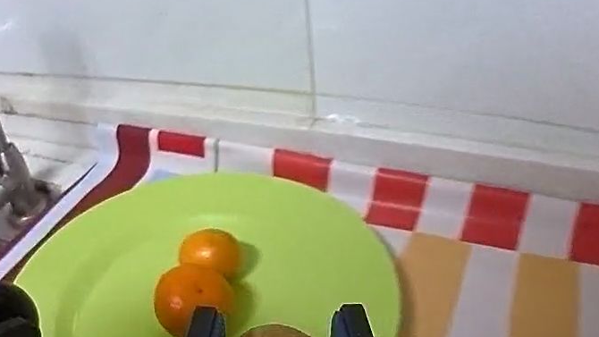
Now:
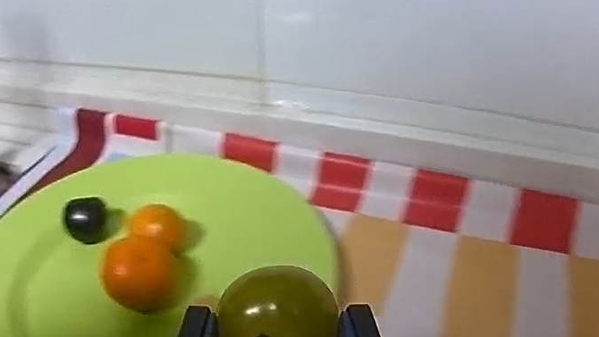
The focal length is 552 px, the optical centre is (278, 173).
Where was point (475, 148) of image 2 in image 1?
[533, 162]
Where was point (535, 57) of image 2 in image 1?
[594, 67]
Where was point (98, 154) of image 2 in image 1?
[142, 172]
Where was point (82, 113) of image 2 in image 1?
[123, 130]
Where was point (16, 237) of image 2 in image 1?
[60, 263]
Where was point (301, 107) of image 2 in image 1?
[354, 121]
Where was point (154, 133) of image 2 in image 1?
[200, 150]
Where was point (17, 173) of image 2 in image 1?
[57, 193]
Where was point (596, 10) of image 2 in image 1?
out of view
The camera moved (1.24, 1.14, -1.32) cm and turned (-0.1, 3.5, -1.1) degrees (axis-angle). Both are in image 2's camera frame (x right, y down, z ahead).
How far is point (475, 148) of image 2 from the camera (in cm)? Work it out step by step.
In image 1: (533, 162)
Lens distortion: too large to triangulate
Depth ≈ 33.9 cm
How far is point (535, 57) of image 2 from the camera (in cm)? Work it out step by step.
In image 1: (594, 67)
Lens distortion: too large to triangulate
Depth ≈ 30.6 cm
